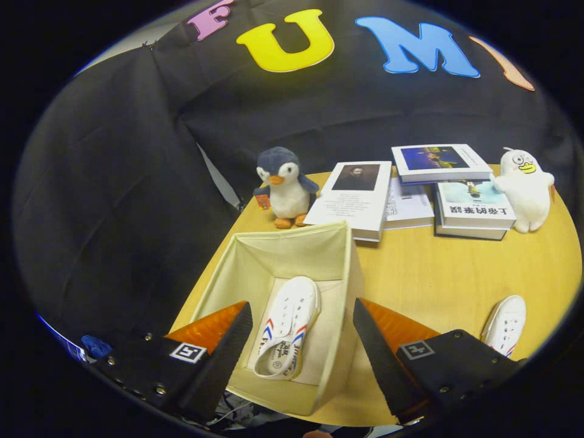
How far is the surface at (438, 135) from me, looking through this camera? Reply in plain English.

Estimated at 19.8 in.

What's the depth of the surface at (180, 156) in this frame? Reply in plain English.

Around 30.8 in.

Is the surface at (326, 148) at a shallower depth than the surface at (420, 312)? Answer yes or no.

No

From this vantage point, how far off is the surface at (180, 212)? Reply in plain English.

31.4 in from the camera.

Camera-to-surface at (376, 216) range? Reply in plain English.

About 14.6 in from the camera.

How far are the surface at (376, 216) and the surface at (326, 148) from each other? Reply in plain English.

I get 18.8 in.

Quick check: how far is the surface at (180, 156) from the surface at (420, 312)? Reply in plain English.

Roughly 41.0 in in a straight line.

Check whether the distance from the camera to the surface at (199, 206) exceeds 20 in. Answer yes or no.

Yes

